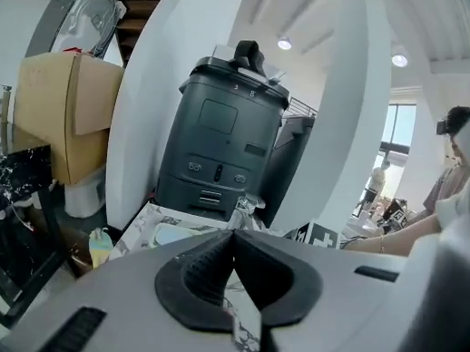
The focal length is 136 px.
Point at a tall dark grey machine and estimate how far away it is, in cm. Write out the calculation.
Location: (226, 141)
Edge pixels: (175, 116), (275, 141)
Span in the image = sqrt((275 - 175)**2 + (141 - 116)**2) = 103 px
Actual span ~ 50.9 cm
Depth = focal length * actual span / span in the image = 136 * 50.9 / 103 = 67.2 cm
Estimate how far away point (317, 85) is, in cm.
461.6
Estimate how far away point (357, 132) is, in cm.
35.3
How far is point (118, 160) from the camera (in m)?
0.482
